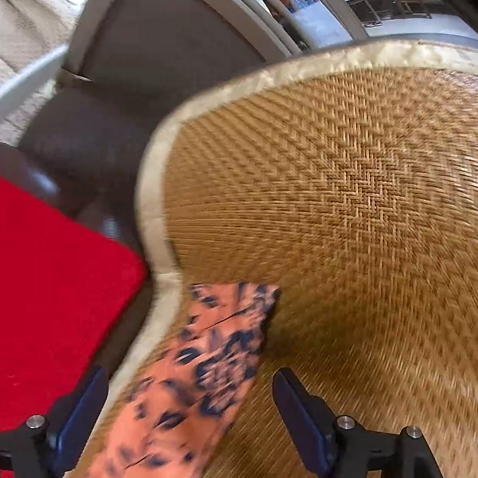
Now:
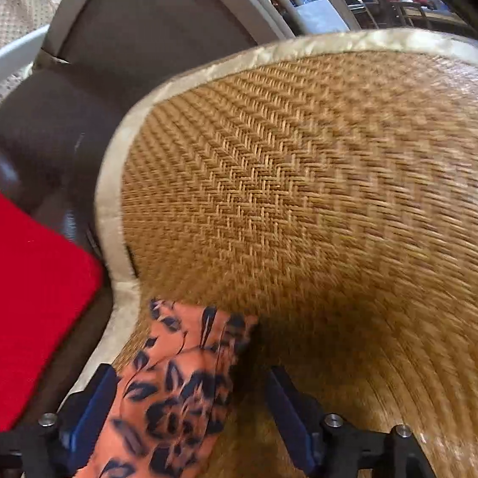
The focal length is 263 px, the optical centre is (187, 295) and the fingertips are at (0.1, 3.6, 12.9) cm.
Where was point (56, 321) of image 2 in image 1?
[102, 312]
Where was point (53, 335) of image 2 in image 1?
[100, 325]
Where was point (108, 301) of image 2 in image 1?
[149, 291]
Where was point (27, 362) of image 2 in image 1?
[74, 350]
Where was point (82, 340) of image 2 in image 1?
[126, 327]
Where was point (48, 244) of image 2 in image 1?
[90, 244]
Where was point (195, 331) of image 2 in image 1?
[230, 303]
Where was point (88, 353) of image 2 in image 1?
[131, 339]
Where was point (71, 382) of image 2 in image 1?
[117, 364]
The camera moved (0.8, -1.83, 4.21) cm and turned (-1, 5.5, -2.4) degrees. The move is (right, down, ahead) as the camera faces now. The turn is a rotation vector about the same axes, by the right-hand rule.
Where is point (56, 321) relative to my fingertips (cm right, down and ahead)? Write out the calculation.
Same point in image 1: (102, 312)
Lens distortion: too large to triangulate
Depth ≈ 25.5 cm
Right of the camera ≈ -13.9 cm
Down from the camera ≈ 2.8 cm
From the fingertips = (right, down, depth) - fingertips = (-13.9, 2.8, 25.5) - (0.1, 3.6, 12.9) = (-14.0, -0.8, 12.6) cm
Between the fingers? no
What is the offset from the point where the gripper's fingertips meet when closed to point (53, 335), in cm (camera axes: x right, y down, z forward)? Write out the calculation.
Same point in image 1: (100, 325)
Lens distortion: too large to triangulate
Depth ≈ 25.3 cm
Right of the camera ≈ -14.3 cm
Down from the camera ≈ 4.3 cm
From the fingertips = (right, down, depth) - fingertips = (-14.3, 4.3, 25.3) - (0.1, 3.6, 12.9) = (-14.4, 0.7, 12.4) cm
Between the fingers? no
